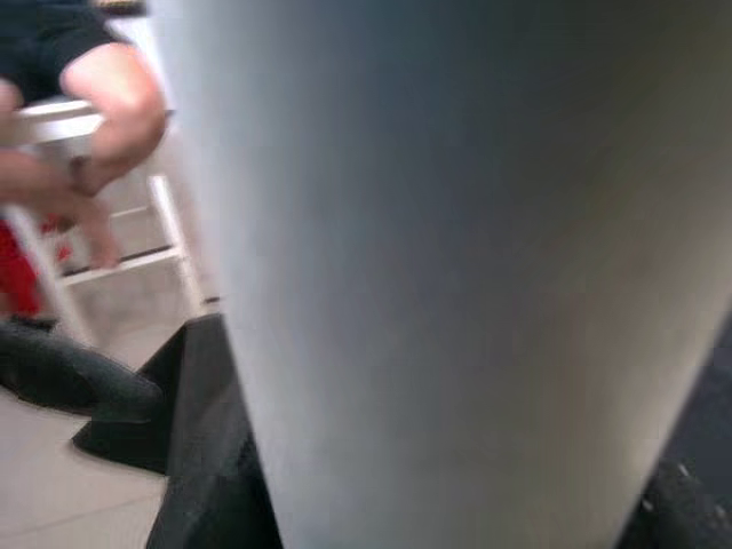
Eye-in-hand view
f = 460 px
Question: Tell me how much more distant the spot at pixel (55, 404) is than the spot at pixel (327, 275). (in centimeters) Number only.
Answer: 13.5

Question: Distance to the spot at pixel (116, 142) exceeds distance to the spot at pixel (54, 342) by how much (centimeters)? Number only.
Answer: 78.9

Question: Give me the depth of the spot at pixel (579, 206). (in centimeters) Number only.
Answer: 4.1

Question: Quick one: depth of the spot at pixel (604, 135) (centimeters)? Number only.
Answer: 3.9

Question: I want to know how far the spot at pixel (305, 47) is from the camera. (in centimeters) Number only.
Answer: 3.9

Question: need distance the spot at pixel (305, 47) to the spot at pixel (327, 275)
(in centimeters) Number only.
Answer: 2.1

Question: Find the real distance, not the image one, between the spot at pixel (116, 142) and the spot at pixel (604, 135). (in centimeters) Number only.
Answer: 111.2

